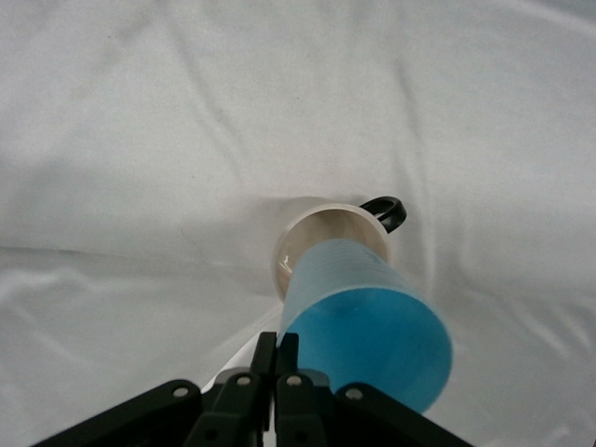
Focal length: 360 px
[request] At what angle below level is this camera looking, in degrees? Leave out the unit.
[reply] 77
